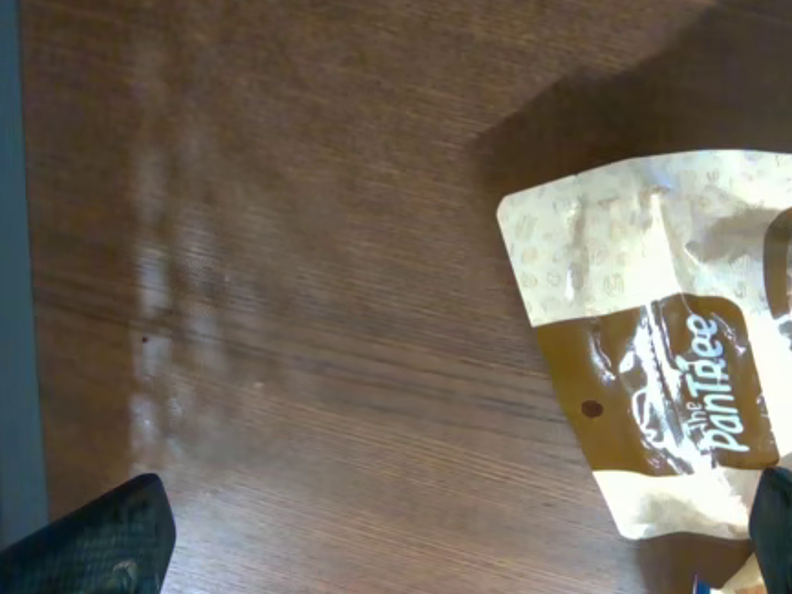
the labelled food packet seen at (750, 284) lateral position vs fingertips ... 0.084 metres right
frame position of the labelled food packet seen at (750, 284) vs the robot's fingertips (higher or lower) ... higher
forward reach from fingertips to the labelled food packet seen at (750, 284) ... 0.087 metres
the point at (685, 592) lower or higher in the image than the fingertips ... lower
